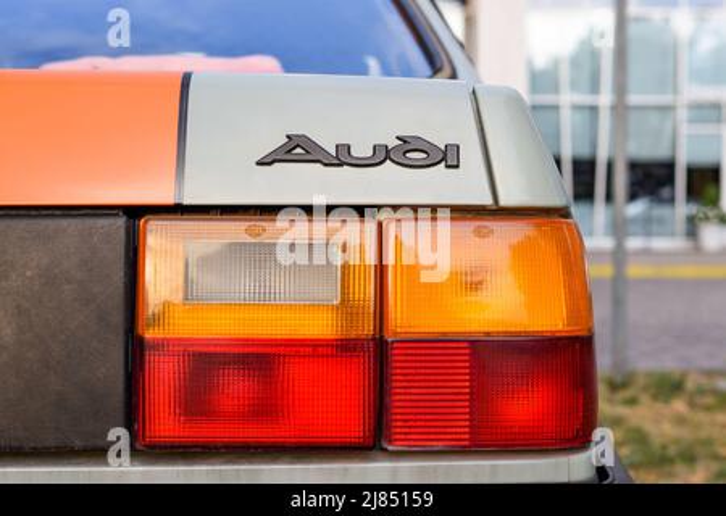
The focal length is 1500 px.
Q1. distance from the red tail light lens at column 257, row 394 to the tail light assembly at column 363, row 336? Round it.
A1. approx 0.1m

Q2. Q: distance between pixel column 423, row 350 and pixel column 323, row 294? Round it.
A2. Roughly 0.1m in a straight line.

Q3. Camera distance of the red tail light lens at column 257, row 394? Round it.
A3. Estimated at 1.3m.

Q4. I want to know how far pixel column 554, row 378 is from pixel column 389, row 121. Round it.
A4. I'd say 0.3m.

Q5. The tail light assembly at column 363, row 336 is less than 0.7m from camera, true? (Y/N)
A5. N

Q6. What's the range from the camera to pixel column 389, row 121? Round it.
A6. The camera is 1.3m from pixel column 389, row 121.

